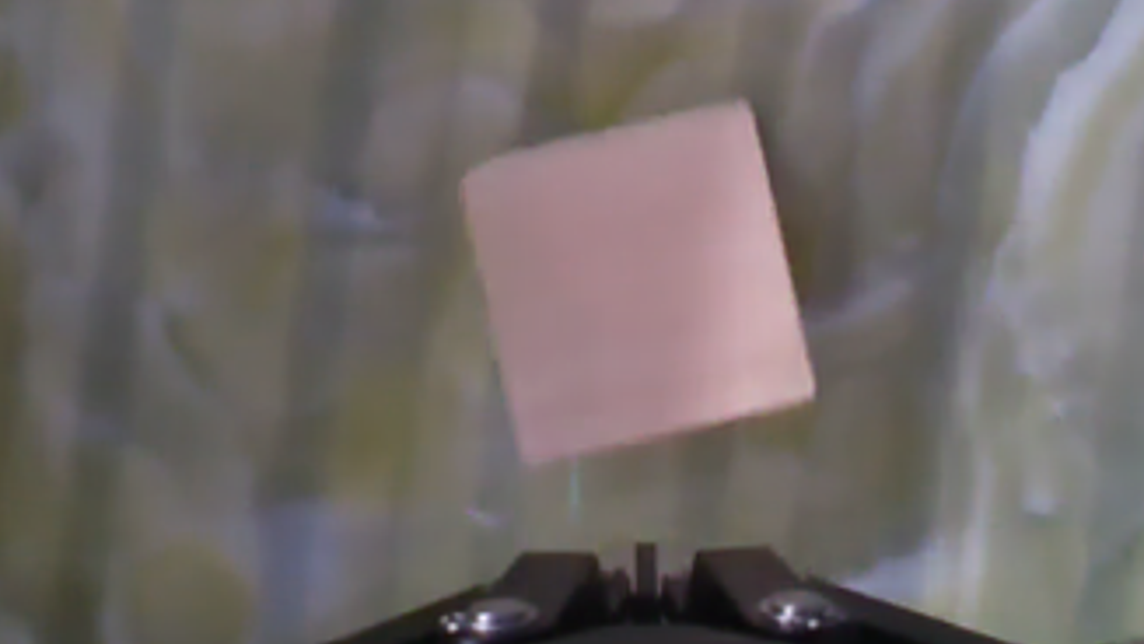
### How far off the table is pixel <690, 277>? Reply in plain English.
Relative to the table, the height of pixel <690, 277> is 2.0 in.

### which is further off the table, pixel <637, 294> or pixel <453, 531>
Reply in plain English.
The one that's higher is pixel <637, 294>.

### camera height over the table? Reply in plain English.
The lens's height over the table is 12.0 in.

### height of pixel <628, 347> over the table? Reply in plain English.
Relative to the table, the height of pixel <628, 347> is 2.0 in.

